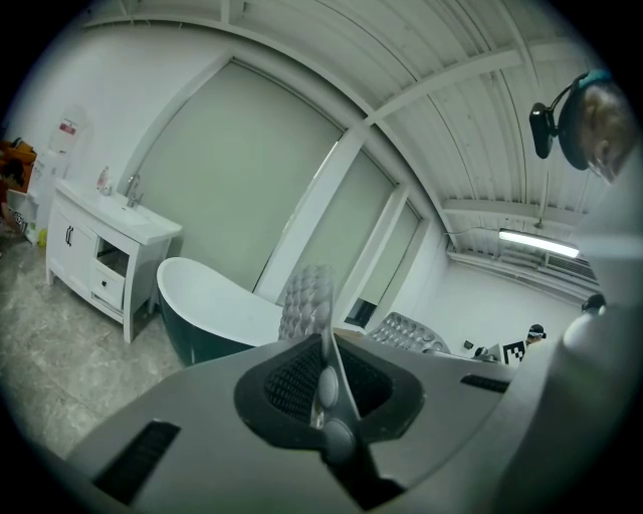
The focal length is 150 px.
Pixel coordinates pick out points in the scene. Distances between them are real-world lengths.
**How far is it from point 250,191 over to point 214,283?**
0.85 meters.

**Now find how far point 299,169 is from point 437,256.**
2.86 meters.

**How far is point 262,251 from where the picture was taken?**
1.39 meters.

**Point 299,169 vs point 361,265, which is nearer the lens?**
Point 299,169.

